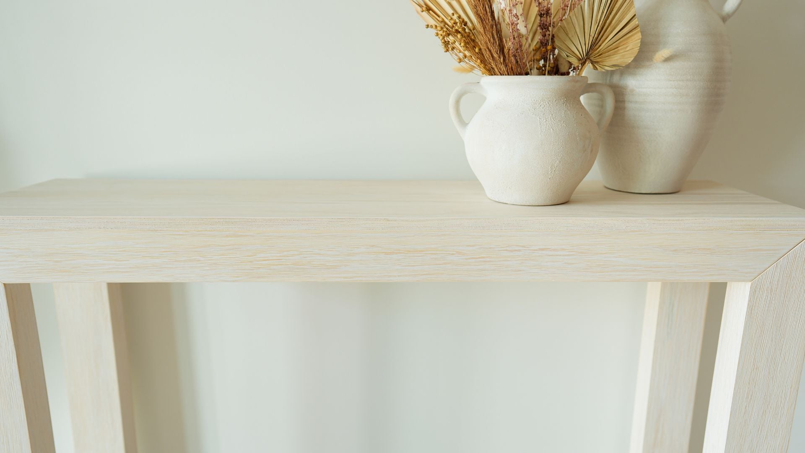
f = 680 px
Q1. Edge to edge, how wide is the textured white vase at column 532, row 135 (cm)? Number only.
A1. 21.0

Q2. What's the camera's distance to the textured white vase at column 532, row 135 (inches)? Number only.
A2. 38.9

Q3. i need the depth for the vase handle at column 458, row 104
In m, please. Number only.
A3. 1.079

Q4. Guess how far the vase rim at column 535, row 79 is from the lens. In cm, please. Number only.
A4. 98.7

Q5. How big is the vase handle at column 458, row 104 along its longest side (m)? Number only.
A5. 0.082

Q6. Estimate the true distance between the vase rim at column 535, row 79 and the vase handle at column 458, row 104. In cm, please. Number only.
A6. 14.0

